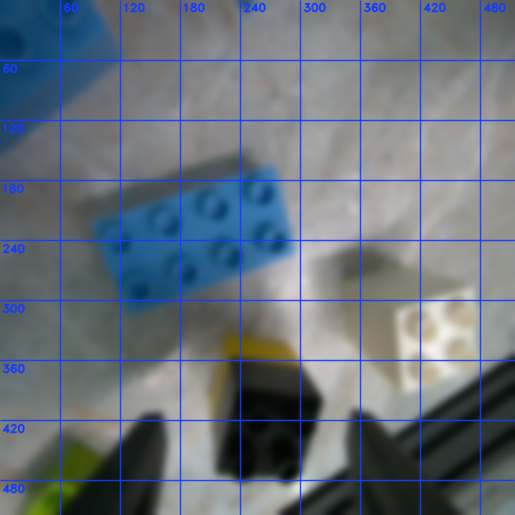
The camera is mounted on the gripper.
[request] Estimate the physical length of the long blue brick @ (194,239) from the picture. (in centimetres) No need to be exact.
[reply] Somewhere around 6 cm.
